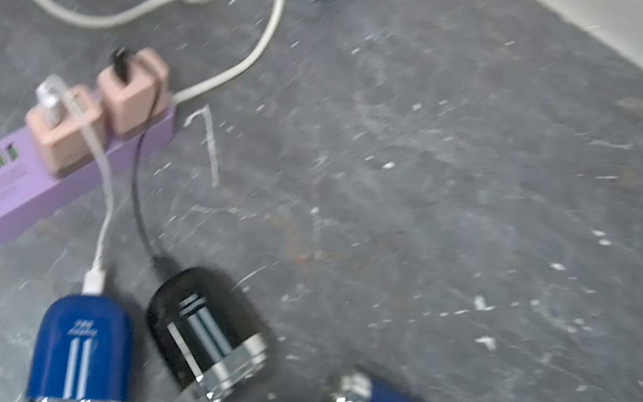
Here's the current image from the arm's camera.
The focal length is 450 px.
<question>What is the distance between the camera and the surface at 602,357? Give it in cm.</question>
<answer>38 centimeters</answer>
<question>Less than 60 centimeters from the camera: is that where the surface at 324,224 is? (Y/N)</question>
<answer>Y</answer>
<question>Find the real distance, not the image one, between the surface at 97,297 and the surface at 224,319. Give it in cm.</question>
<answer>7 centimeters</answer>
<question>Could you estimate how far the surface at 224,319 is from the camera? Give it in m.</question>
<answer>0.26 meters</answer>
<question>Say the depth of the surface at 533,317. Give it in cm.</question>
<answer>37 centimeters</answer>
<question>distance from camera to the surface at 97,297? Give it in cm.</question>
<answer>24 centimeters</answer>
